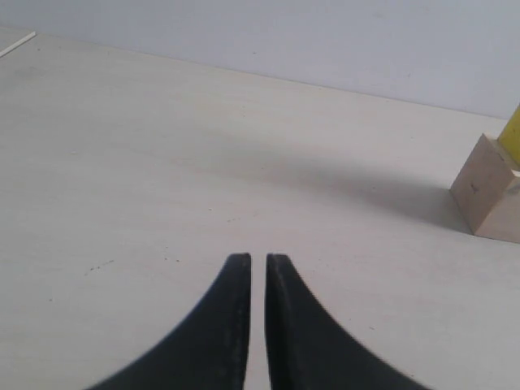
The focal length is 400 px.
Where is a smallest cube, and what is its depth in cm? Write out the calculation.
Position in the image: (486, 186)
Opposite edges: (485, 135), (485, 236)
Span in pixels = 236 - 135 = 101 px
Real span: about 10.6 cm
Distance = focal length * real span / span in pixels = 400 * 10.6 / 101 = 42.0 cm
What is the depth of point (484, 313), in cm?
33.9
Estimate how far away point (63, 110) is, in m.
0.48
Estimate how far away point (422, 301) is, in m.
0.34
